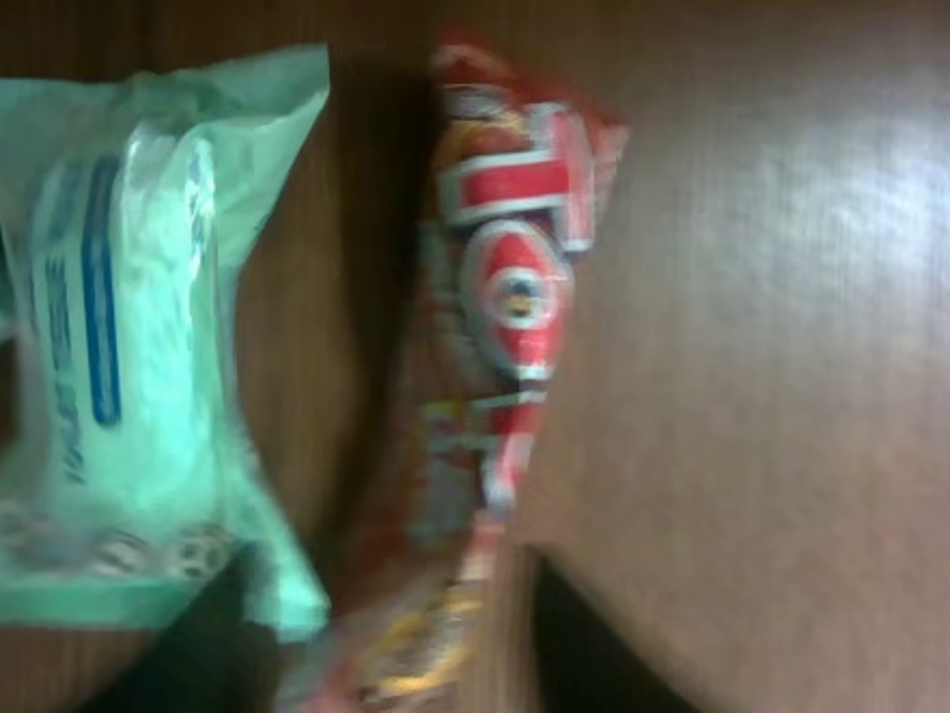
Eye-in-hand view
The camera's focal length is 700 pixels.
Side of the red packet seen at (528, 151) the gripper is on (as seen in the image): left
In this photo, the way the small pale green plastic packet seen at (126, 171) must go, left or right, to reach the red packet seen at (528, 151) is right.
